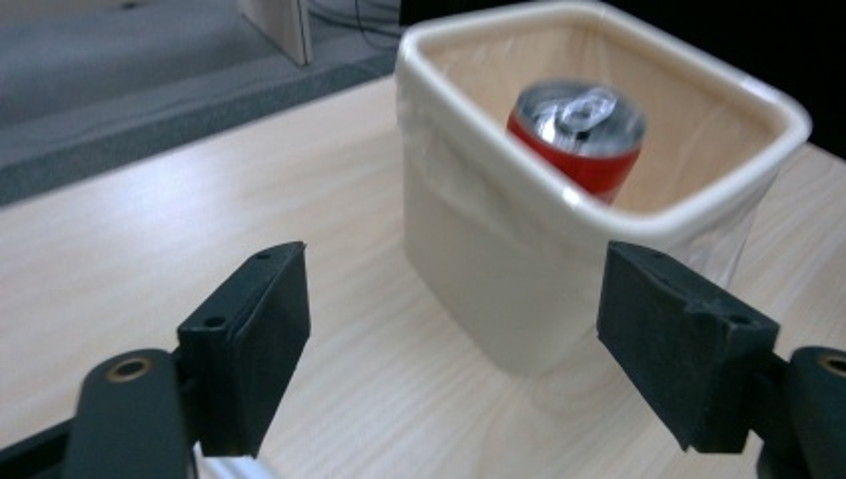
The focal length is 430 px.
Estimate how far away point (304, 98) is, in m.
1.581
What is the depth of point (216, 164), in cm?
36.4
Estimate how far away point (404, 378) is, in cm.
26.1
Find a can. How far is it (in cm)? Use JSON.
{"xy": [577, 122], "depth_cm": 17.7}
